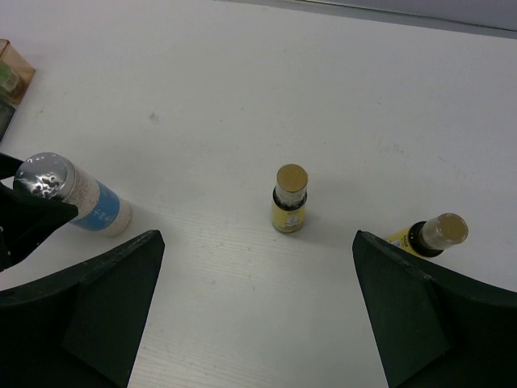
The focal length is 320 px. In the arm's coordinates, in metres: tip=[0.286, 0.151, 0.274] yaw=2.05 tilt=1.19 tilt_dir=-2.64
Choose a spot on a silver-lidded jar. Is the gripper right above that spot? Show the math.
Silver-lidded jar: pixel (47, 175)
Where the gripper would land: (270, 280)
Gap right in the image ≈ -0.212 m
Gap up in the image ≈ 0.089 m
Image right, in the arm's axes = (cos(yaw), sin(yaw)) = (cos(2.05), sin(2.05)) = (-0.461, 0.887)
Image up, in the arm's axes = (-sin(yaw), cos(yaw)) = (-0.887, -0.461)
Move = gap right * image right + gap up * image up = -0.212 * (-0.461, 0.887) + 0.089 * (-0.887, -0.461) = (0.019, -0.229) m
Goal = tip + move = (0.286, 0.151) + (0.019, -0.229) = (0.305, -0.078) m
Length of the move = sqrt(0.019^2 + (-0.229)^2) = 0.230 m
Lined up (within 0.02 m)? 0.230 >= 0.02, so no
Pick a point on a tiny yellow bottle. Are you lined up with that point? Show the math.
Tiny yellow bottle: pixel (428, 238)
Where the gripper would land: (270, 280)
Gap right in the image ≈ 0.147 m
Gap up in the image ≈ 0.026 m
Image right, in the arm's axes = (cos(yaw), sin(yaw)) = (cos(2.05), sin(2.05)) = (-0.461, 0.887)
Image up, in the arm's axes = (-sin(yaw), cos(yaw)) = (-0.887, -0.461)
Move = gap right * image right + gap up * image up = 0.147 * (-0.461, 0.887) + 0.026 * (-0.887, -0.461) = (-0.091, 0.118) m
Goal = tip + move = (0.286, 0.151) + (-0.091, 0.118) = (0.195, 0.269) m
Length of the move = sqrt((-0.091)^2 + 0.118^2) = 0.149 m
Lined up (within 0.02 m)? 0.149 >= 0.02, so no
